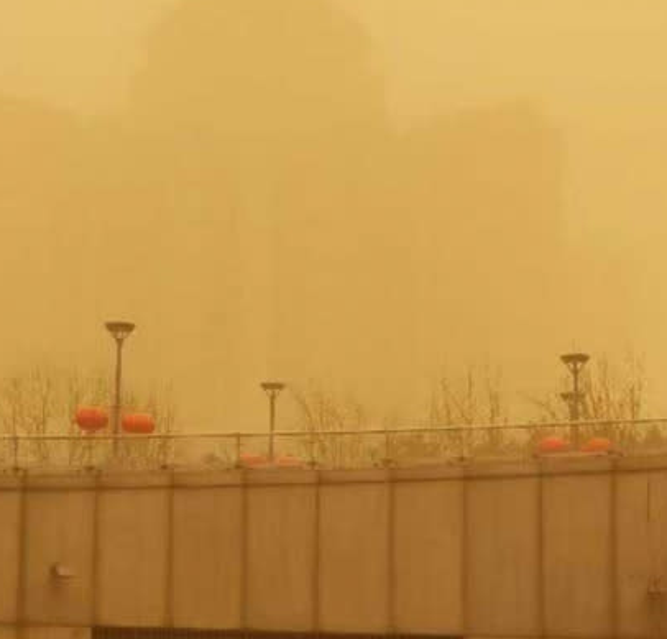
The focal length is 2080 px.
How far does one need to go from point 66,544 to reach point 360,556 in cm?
604

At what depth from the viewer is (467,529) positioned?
42.4 m

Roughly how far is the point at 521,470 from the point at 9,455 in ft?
35.0

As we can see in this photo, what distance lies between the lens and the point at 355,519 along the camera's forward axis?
42.6 m

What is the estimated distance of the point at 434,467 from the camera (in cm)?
4284

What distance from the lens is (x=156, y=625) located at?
42176 millimetres

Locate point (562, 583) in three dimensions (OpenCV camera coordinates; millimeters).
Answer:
(4614, 5329, 42041)

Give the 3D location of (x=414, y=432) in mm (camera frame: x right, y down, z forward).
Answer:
(1711, 2389, 43942)

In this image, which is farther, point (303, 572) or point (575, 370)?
point (575, 370)

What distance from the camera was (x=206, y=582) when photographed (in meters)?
42.4

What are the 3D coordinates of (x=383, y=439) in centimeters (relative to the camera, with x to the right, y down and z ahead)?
(105, 252, 4378)

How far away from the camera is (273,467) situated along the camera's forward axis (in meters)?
43.1

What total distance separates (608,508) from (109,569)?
10205 millimetres

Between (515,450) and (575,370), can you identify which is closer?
(515,450)

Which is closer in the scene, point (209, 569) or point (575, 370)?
point (209, 569)

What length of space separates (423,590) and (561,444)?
4332 mm

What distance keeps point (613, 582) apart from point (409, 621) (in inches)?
164

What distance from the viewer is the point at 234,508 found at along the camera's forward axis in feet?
140

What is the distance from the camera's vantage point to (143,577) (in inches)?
1665

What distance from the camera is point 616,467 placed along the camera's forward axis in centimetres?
4226

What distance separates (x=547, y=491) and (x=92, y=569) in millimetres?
9406
